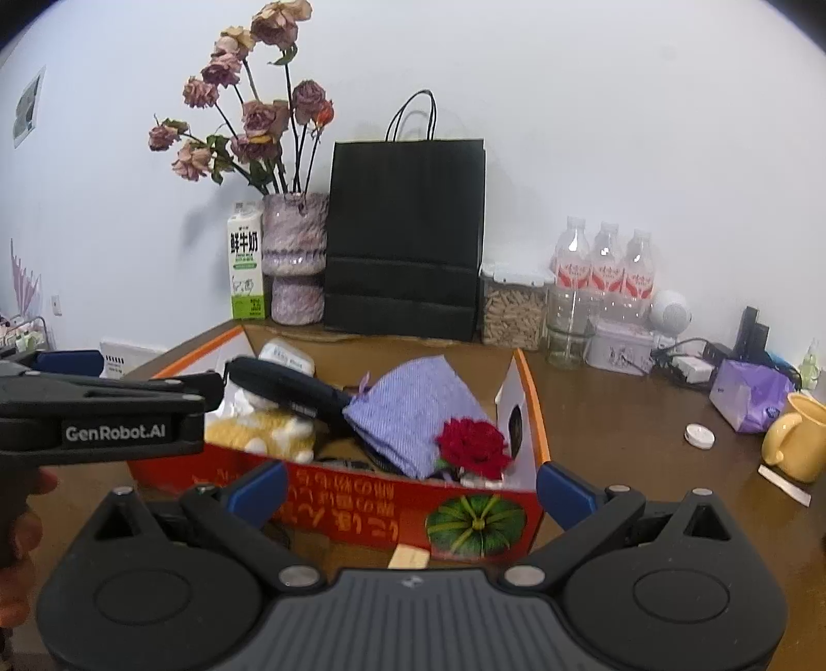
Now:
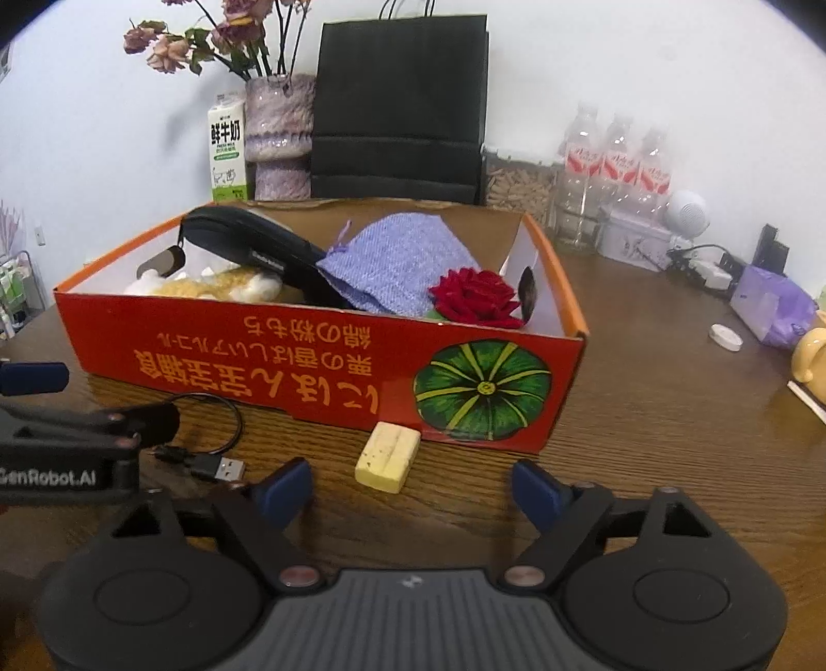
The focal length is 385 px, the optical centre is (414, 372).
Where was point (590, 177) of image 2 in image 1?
[578, 290]
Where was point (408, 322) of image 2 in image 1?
[421, 483]
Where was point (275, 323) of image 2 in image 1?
[321, 478]
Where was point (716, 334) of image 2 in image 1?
[690, 435]
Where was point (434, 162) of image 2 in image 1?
[437, 286]
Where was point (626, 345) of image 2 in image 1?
[603, 460]
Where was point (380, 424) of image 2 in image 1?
[399, 545]
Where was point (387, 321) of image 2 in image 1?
[406, 481]
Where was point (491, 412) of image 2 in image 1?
[482, 539]
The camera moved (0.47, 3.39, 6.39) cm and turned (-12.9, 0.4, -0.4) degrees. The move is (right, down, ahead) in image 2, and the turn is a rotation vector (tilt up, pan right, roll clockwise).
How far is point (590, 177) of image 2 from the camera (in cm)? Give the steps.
Match in image 1: (578, 290)
Lens distortion: too large to triangulate
Depth ≈ 48.4 cm
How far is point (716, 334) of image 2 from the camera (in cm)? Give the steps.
Match in image 1: (690, 435)
Lens distortion: too large to triangulate
Depth ≈ 31.3 cm
